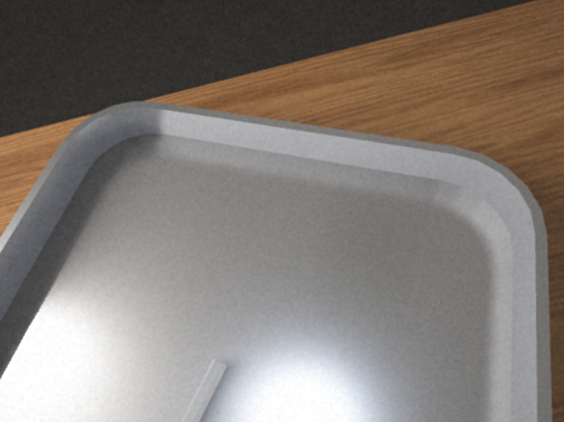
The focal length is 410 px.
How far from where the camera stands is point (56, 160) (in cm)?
20.3

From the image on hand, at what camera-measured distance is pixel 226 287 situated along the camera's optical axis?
185 millimetres

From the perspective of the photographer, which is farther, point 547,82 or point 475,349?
point 547,82

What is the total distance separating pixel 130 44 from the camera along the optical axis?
5.471ft

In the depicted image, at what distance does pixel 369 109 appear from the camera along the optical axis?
23.4cm

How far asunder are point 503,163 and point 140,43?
174.1 centimetres

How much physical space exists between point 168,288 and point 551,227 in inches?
7.04

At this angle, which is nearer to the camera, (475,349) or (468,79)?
(475,349)

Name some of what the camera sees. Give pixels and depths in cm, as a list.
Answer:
- tray (264, 285): 18.4 cm

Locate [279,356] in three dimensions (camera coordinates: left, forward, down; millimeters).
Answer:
(1, 168, 60)

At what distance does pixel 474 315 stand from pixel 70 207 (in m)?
0.20

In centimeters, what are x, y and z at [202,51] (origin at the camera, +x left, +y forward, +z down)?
(31.2, 161.0, -62.7)

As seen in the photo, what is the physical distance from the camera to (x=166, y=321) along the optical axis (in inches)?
7.06

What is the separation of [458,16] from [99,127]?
1719 millimetres

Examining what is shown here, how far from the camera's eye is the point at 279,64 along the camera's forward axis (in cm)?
153.7

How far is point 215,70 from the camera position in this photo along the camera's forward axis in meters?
1.55

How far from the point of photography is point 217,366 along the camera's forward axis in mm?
163
